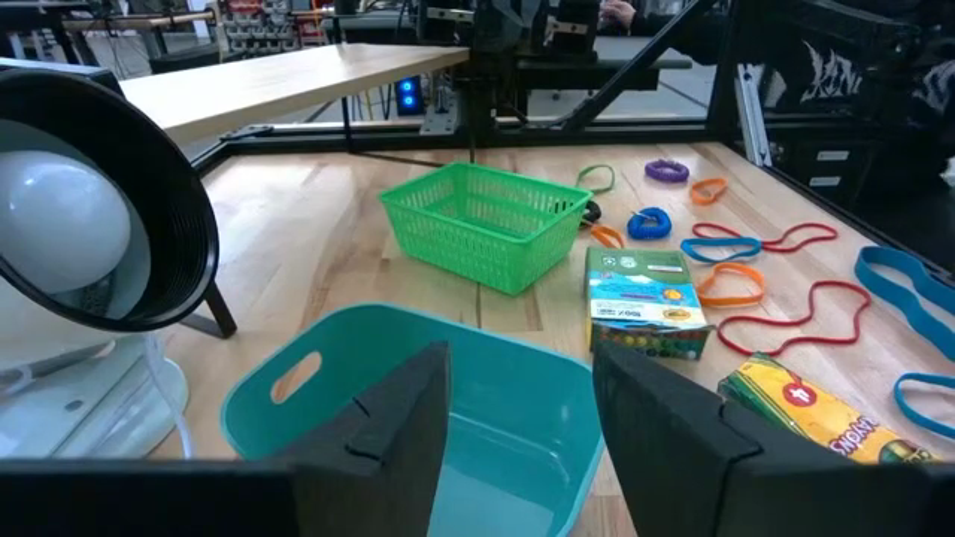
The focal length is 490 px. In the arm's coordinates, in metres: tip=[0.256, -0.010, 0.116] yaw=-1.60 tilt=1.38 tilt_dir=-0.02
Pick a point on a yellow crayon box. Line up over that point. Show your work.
Yellow crayon box: at (764, 387)
Spot straight below the gripper: below the picture
Error right in the picture ≈ 0.137 m
Error up in the picture ≈ 0.105 m
Picture right, in the arm's axes = (cos(yaw), sin(yaw)) = (cos(-1.60), sin(-1.60)) = (-0.029, -1.000)
Picture up, in the arm's axes = (-sin(yaw), cos(yaw)) = (1.000, -0.029)
Move = error right * picture right + error up * picture up = 0.137 * (-0.029, -1.000) + 0.105 * (1.000, -0.029) = (0.101, -0.140) m
Target = tip + move = (0.256, -0.010) + (0.101, -0.140) = (0.357, -0.150) m
Length of the move = sqrt(0.101^2 + (-0.140)^2) = 0.173 m
Lined up before moving (within 0.02 m)? 0.173 >= 0.02, so no
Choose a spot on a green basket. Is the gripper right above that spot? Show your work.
Green basket: at (523, 221)
Spot straight below the gripper: below the picture
Error right in the picture ≈ 0.023 m
Error up in the picture ≈ 0.324 m
Picture right, in the arm's axes = (cos(yaw), sin(yaw)) = (cos(-1.60), sin(-1.60)) = (-0.029, -1.000)
Picture up, in the arm's axes = (-sin(yaw), cos(yaw)) = (1.000, -0.029)
Move = error right * picture right + error up * picture up = 0.023 * (-0.029, -1.000) + 0.324 * (1.000, -0.029) = (0.323, -0.032) m
Target = tip + move = (0.256, -0.010) + (0.323, -0.032) = (0.579, -0.042) m
Length of the move = sqrt(0.323^2 + (-0.032)^2) = 0.325 m
Lined up (within 0.02 m)? 0.325 >= 0.02, so no
